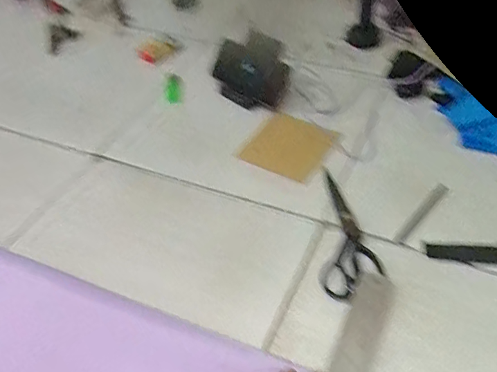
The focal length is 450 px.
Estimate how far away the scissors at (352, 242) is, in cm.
62.8
